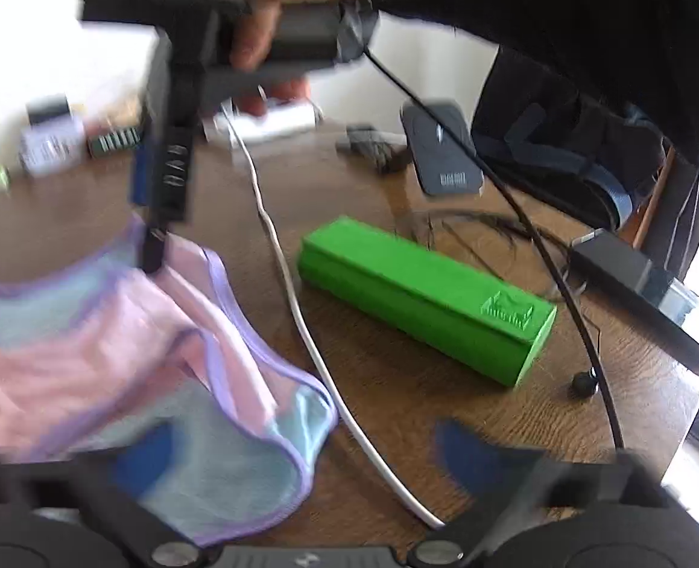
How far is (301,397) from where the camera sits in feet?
0.670

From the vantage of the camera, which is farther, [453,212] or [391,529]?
[453,212]

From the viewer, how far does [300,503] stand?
167 mm

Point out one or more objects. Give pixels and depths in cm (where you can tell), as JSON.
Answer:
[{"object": "garment", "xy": [81, 363], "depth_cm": 21.2}, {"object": "white cable", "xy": [308, 340]}, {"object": "green box", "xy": [425, 299], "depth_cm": 23.6}, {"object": "dark wooden table", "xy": [431, 405], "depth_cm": 21.4}]

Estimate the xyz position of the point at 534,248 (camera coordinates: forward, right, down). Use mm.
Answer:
(351, 152, -30)

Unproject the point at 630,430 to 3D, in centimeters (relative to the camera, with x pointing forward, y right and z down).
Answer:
(19.9, 15.2, 7.4)

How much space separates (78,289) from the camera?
10.88 inches

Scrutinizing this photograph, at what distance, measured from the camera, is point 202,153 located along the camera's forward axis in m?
0.541

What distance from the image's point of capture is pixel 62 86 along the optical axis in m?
0.558

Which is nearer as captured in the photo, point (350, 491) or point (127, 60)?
point (350, 491)

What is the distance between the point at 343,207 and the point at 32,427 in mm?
303

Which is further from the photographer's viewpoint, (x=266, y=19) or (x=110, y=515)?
(x=266, y=19)

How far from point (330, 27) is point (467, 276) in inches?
6.29

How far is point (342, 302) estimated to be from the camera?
0.280 meters

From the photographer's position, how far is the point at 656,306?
0.271 metres

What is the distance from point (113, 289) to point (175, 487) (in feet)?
0.456

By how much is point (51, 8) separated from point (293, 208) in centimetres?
54.3

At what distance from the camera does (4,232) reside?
0.376m
